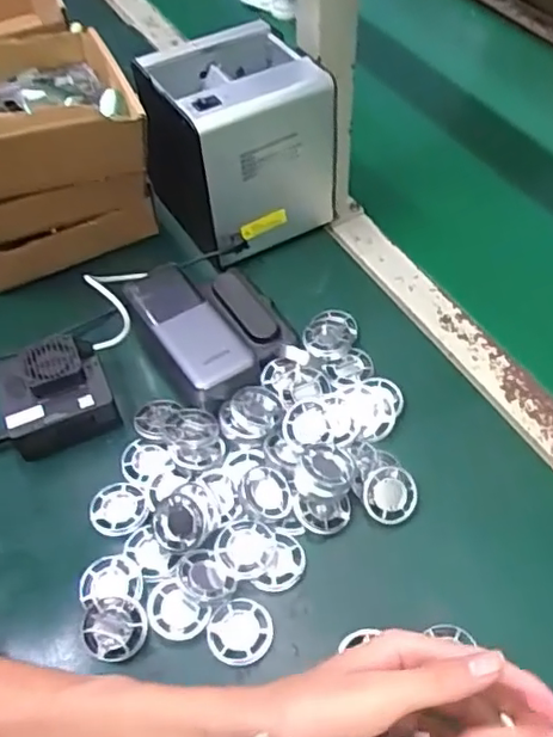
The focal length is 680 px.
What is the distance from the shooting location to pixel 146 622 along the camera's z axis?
1.353ft

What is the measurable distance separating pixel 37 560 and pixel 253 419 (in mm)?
175

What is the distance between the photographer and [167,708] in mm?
327

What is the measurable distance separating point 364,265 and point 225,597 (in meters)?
0.326

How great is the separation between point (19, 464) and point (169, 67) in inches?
13.67

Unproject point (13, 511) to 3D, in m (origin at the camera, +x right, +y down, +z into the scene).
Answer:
(-0.186, 0.102, 0.486)

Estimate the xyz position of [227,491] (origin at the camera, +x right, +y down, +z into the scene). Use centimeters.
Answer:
(-3.3, 8.4, 46.0)

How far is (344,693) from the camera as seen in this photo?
297 mm

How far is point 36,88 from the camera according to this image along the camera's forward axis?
1.880 ft

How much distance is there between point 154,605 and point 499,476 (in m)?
0.256

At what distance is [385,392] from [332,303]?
0.110 m

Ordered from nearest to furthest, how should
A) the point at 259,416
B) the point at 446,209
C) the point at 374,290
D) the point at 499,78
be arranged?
the point at 259,416, the point at 374,290, the point at 446,209, the point at 499,78

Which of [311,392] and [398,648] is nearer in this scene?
[398,648]

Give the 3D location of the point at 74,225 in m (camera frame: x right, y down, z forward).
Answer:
(-0.171, -0.121, 0.593)

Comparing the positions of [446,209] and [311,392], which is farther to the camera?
[446,209]

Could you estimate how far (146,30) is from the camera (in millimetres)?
887

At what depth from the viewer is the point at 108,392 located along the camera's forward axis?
0.505 m

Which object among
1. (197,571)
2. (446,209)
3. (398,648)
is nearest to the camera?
(398,648)

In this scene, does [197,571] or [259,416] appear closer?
[197,571]

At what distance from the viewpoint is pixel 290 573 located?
438 mm

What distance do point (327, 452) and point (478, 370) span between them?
15.8 cm

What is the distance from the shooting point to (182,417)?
0.493 m

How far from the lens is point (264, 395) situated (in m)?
0.504
